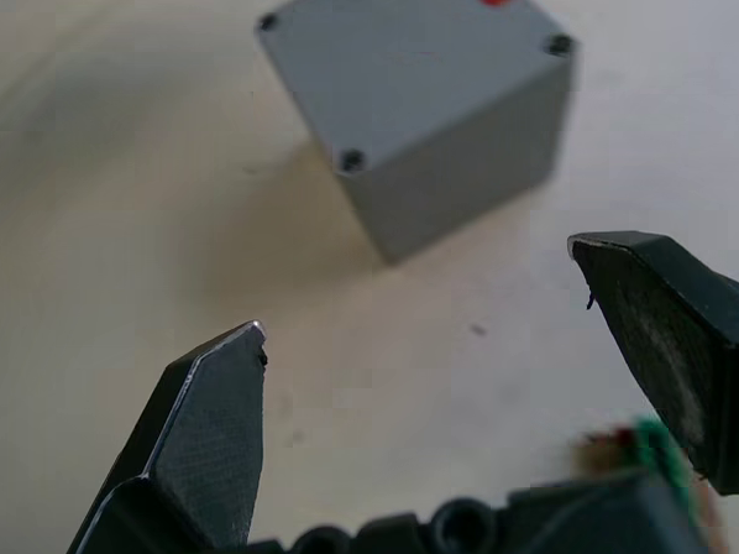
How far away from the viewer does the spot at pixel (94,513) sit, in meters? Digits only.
0.062
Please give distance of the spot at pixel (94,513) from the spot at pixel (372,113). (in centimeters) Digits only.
11.5
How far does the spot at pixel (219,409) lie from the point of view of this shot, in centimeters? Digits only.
8.3
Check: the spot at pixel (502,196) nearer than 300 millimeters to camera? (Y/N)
Y
